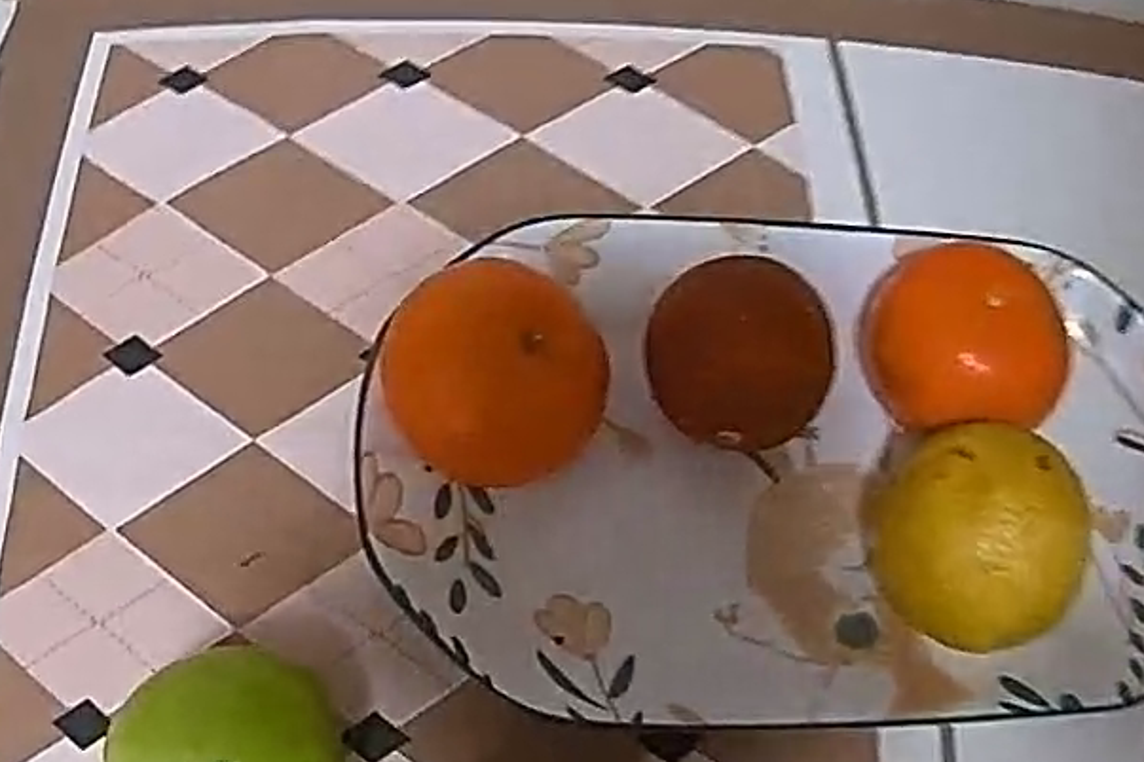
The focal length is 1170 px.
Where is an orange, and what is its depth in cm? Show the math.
Pixel: (488, 359)
Edges: (426, 279), (561, 467)
Size in pixels = √((561 − 426)² + (467 − 279)²) = 231 px
Actual size ≈ 6.2 cm
Distance = focal length × actual size / size in pixels = 1170 × 6.2 / 231 = 31.4 cm
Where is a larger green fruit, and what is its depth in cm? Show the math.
Pixel: (224, 761)
Edges: (105, 752), (344, 752)
Size in pixels = 344 − 105 = 239 px
Actual size ≈ 6.0 cm
Distance = focal length × actual size / size in pixels = 1170 × 6.0 / 239 = 29.4 cm
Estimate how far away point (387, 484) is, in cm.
32.7
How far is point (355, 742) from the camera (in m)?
0.322
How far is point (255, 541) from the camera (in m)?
0.347
